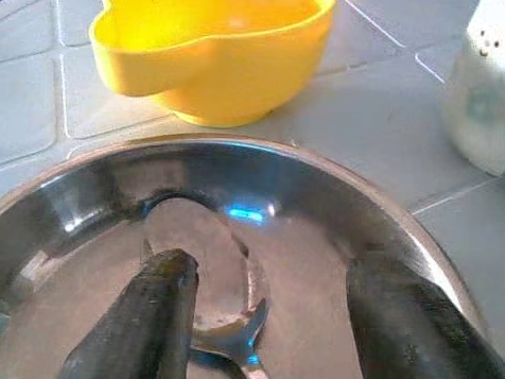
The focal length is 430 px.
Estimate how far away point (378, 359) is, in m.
0.074
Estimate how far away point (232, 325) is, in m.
0.141
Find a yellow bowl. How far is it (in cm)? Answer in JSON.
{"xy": [221, 56], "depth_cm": 16.7}
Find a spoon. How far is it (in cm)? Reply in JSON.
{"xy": [229, 339], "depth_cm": 14.0}
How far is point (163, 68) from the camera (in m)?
0.159
